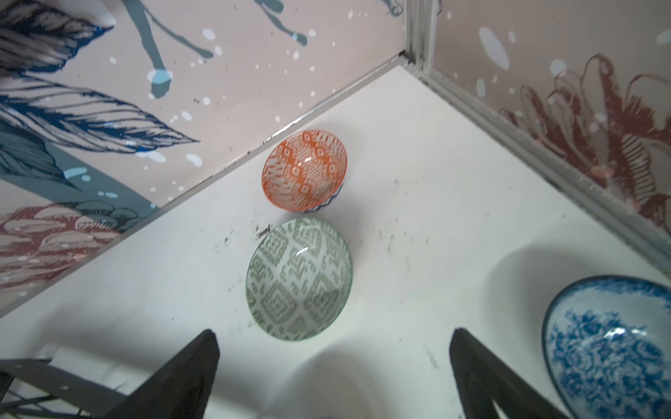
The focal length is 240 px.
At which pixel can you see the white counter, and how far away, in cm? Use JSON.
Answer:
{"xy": [418, 182], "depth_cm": 31.7}

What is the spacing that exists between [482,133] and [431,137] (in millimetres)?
65

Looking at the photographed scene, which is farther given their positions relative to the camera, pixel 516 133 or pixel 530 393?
pixel 516 133

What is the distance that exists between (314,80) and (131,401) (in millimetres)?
446

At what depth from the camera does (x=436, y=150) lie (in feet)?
1.085

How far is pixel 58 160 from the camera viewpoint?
336 mm

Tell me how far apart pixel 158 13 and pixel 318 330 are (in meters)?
0.386

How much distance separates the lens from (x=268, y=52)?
36.1 centimetres

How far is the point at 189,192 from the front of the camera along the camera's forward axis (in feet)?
1.472

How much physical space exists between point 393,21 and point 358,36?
7.0 cm

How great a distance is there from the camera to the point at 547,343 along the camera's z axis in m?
0.183

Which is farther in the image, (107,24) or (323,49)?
(323,49)

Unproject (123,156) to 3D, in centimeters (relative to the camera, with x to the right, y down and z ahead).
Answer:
(-33.1, -7.3, 37.1)

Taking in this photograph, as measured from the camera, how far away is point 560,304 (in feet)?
0.608

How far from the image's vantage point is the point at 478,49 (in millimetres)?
355

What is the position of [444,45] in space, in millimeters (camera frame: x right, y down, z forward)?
(191, -261, 407)

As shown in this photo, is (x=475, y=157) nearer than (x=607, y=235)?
No

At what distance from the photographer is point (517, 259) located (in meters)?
0.251
